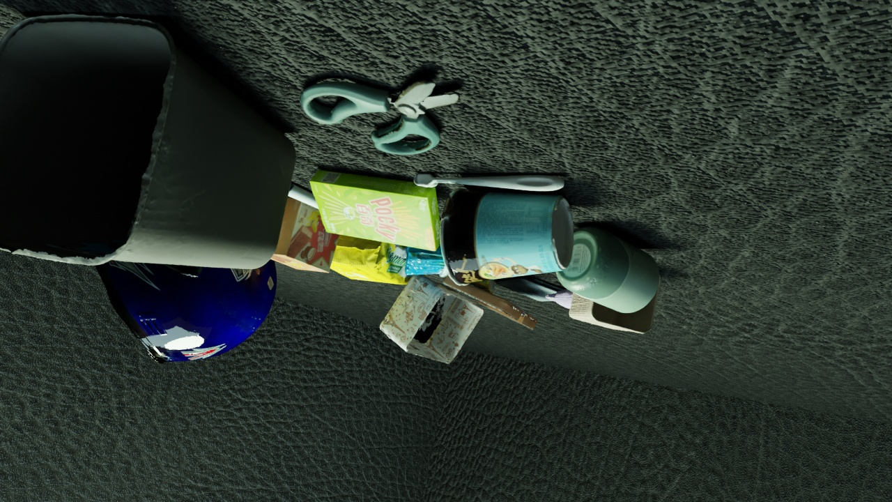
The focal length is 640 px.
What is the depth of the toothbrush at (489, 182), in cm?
66.5
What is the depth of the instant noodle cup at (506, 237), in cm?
68.8
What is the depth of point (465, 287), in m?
1.194
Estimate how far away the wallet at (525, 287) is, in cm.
118.4
